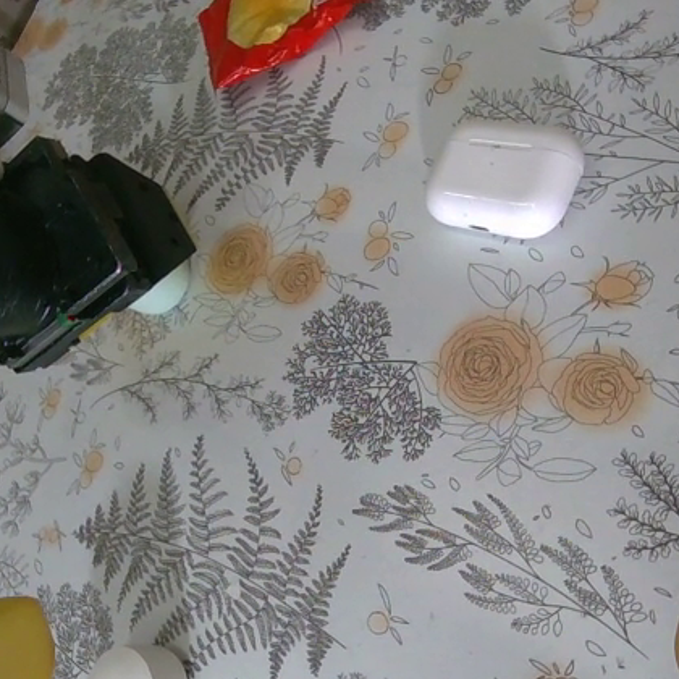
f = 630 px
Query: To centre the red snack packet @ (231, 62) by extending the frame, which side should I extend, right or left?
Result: Left.
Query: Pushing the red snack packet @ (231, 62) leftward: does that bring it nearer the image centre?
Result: No.
